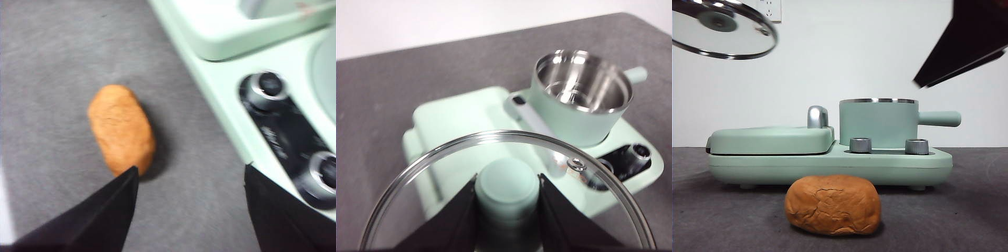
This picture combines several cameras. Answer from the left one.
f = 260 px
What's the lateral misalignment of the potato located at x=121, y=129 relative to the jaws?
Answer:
For the potato located at x=121, y=129: 6.3 cm left.
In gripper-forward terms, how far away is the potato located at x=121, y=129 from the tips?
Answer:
10.9 cm forward.
